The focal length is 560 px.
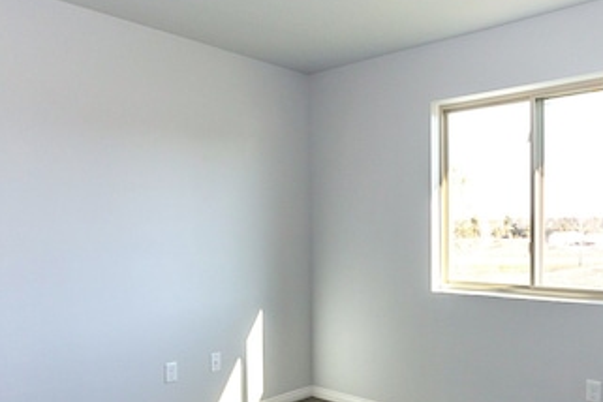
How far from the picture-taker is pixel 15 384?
305 centimetres

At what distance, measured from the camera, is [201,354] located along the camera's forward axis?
3810 millimetres

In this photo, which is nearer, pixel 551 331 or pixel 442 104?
pixel 551 331

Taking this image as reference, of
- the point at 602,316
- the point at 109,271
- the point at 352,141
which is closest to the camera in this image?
the point at 602,316

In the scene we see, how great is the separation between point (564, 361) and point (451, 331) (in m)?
0.77

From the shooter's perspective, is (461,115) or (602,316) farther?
(461,115)

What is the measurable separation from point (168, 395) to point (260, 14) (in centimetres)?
237

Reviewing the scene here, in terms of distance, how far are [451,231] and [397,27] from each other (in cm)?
135

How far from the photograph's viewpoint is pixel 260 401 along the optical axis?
4.12m

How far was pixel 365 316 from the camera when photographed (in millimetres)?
4072

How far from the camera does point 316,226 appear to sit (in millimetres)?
4494

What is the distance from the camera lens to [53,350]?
318cm

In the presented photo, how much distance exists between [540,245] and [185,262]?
7.36 feet

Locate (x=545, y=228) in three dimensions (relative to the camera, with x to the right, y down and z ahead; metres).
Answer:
(1.48, 0.16, 3.23)

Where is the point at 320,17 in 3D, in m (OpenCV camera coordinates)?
(0.13, -1.04, 3.36)

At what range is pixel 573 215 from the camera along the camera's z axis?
309 centimetres

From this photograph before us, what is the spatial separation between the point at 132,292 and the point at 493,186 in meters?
2.32

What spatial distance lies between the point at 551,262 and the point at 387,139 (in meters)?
1.42

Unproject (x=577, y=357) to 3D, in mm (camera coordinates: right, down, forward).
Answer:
(1534, 870, 2888)

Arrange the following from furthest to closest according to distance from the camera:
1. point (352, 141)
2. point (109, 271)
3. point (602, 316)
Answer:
point (352, 141) > point (109, 271) > point (602, 316)

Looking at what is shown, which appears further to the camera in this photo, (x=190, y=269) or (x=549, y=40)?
(x=190, y=269)

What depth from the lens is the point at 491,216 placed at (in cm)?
351

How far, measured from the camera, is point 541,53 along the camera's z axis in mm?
3138
